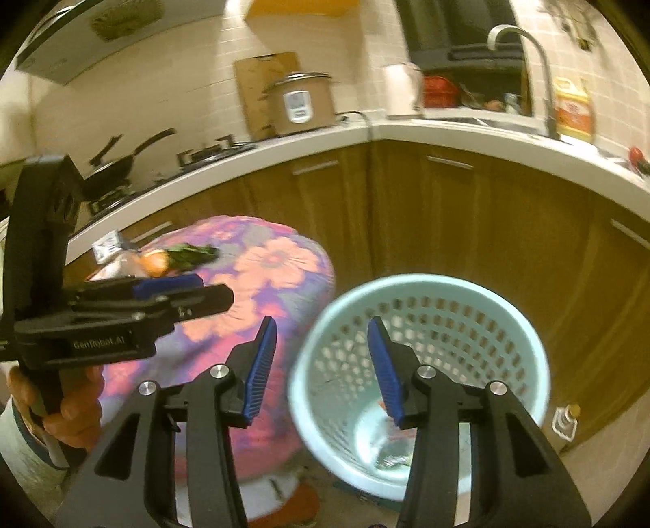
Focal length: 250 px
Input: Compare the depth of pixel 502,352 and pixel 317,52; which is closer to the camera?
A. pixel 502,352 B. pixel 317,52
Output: A. pixel 502,352
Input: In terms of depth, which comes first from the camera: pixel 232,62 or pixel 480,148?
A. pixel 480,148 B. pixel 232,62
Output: A. pixel 480,148
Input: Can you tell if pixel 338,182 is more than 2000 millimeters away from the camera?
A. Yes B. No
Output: B. No
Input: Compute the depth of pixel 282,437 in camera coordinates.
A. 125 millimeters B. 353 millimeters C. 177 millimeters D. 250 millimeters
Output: C. 177 millimeters
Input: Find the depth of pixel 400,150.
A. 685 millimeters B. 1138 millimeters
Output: A. 685 millimeters
